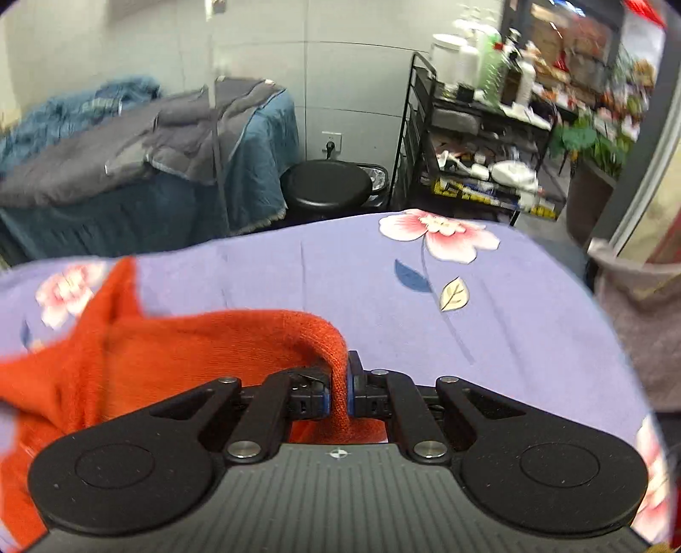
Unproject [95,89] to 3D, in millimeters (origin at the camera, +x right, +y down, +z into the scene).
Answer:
(-1263, -998, 1065)

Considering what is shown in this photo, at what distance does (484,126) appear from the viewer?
26.34 inches

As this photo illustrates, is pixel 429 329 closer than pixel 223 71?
Yes

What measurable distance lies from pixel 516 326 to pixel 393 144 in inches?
44.35

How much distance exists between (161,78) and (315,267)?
1.389 meters

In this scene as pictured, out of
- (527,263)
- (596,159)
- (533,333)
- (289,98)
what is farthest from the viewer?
(596,159)

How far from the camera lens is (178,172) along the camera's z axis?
0.681m

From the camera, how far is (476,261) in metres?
0.364

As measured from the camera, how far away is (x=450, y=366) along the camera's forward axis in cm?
28.1

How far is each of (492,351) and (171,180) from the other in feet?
2.544

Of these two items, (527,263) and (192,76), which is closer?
(527,263)

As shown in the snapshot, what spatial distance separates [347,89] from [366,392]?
127.4cm

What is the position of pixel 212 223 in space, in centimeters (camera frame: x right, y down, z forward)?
(-36.1, -16.3, 86.4)

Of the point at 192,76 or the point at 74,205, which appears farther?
the point at 192,76

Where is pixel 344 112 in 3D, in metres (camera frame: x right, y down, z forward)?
(0.028, -0.680, 1.173)

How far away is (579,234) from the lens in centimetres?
165.5

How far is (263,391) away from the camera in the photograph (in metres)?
0.084

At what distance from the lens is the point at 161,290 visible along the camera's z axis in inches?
15.41

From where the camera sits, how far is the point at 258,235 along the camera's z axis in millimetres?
438

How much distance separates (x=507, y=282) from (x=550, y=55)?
415.7cm

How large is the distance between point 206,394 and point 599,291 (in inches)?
66.53

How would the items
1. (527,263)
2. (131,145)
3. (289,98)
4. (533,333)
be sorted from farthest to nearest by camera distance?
(289,98) → (131,145) → (527,263) → (533,333)

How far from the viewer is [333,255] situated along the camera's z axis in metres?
0.394
